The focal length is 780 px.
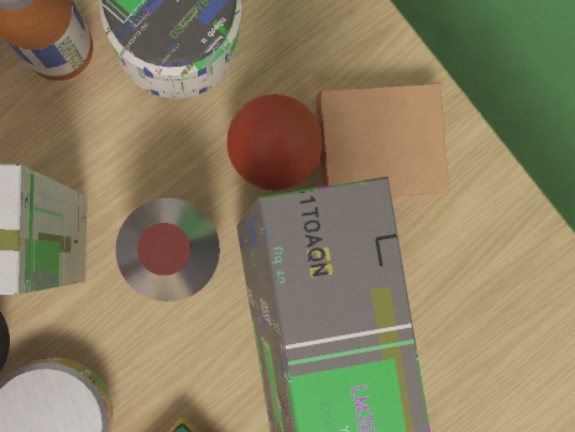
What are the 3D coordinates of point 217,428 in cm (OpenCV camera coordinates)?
(-5.1, 15.5, 56.8)

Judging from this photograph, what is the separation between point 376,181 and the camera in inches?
12.20

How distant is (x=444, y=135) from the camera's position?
1.872 feet

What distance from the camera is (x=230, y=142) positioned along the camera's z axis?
0.534m

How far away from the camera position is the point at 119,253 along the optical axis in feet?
1.559

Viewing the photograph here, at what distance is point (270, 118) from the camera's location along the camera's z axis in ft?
1.703

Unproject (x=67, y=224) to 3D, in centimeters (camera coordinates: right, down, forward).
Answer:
(-13.8, 0.5, 49.0)

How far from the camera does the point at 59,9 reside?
0.467 meters

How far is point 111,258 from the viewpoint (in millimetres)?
567

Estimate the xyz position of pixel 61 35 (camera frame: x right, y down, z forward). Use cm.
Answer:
(-13.9, -11.1, 48.5)

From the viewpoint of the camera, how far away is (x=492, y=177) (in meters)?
0.598

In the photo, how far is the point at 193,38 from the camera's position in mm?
482
